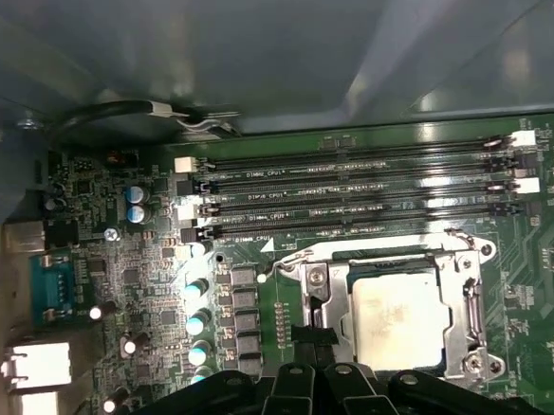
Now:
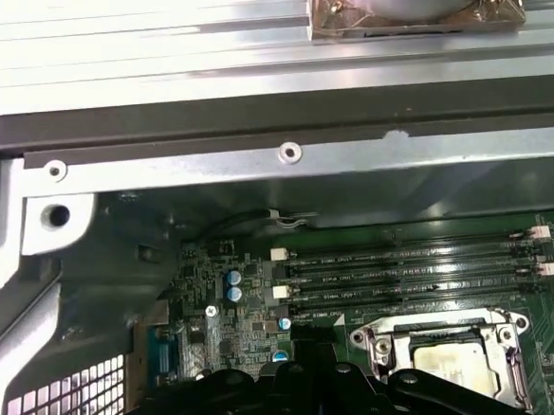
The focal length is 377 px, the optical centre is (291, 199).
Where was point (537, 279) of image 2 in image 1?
[512, 199]
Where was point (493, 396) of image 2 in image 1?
[444, 334]
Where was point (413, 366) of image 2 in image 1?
[351, 299]
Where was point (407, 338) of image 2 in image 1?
[346, 267]
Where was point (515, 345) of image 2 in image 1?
[476, 275]
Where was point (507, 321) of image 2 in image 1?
[469, 248]
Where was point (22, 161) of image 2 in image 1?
out of view
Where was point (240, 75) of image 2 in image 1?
out of view
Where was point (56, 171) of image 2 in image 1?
out of view
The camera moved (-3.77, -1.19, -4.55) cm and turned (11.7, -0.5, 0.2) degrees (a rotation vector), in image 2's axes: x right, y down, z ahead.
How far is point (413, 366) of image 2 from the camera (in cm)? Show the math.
Same point in image 1: (351, 299)
Lens distortion: small
With the camera's turn undone = (351, 299) rotated by (-11.7, 0.5, -0.2) degrees = (360, 387)
Disparity in x = 360 − 413 = -53 px
Pixels from centre = 360 − 291 = 69 px
Depth = (focal length × move right − pixels from centre × move ahead) ÷ disparity = (377 × (-3.77) − 69 × (-4.55)) ÷ (-53) = (-1421.29 − (-313.95)) ÷ (-53) = -1107.34 ÷ (-53) = 20.9 cm
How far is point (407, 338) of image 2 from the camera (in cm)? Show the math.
Same point in image 1: (346, 267)
Lens distortion: small
With the camera's turn undone = (346, 267) rotated by (-11.7, 0.5, -0.2) degrees = (353, 351)
Disparity in x = 353 − 407 = -54 px
Pixels from centre = 353 − 291 = 62 px
Depth = (focal length × move right − pixels from centre × move ahead) ÷ disparity = (377 × (-3.77) − 62 × (-4.55)) ÷ (-54) = (-1421.29 − (-282.1)) ÷ (-54) = -1139.19 ÷ (-54) = 21.1 cm
